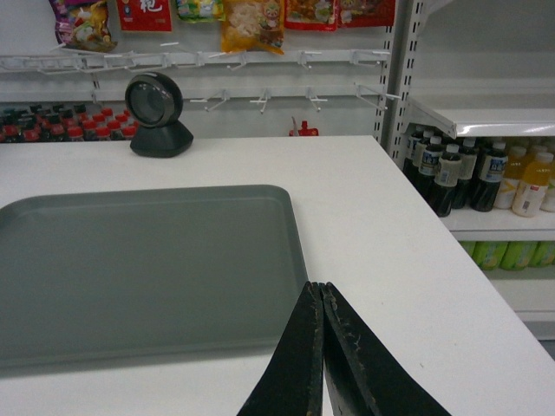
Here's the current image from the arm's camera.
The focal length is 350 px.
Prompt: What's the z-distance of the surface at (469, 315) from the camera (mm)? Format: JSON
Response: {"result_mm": 297}

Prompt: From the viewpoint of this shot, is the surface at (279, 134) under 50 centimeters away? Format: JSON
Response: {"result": false}

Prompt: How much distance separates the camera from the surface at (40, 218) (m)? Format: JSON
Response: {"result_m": 0.429}

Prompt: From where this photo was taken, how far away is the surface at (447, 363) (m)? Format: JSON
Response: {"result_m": 0.257}

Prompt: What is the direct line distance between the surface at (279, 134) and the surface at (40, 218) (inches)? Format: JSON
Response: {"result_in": 33.7}

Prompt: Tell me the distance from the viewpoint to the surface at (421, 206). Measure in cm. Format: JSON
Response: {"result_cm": 46.0}

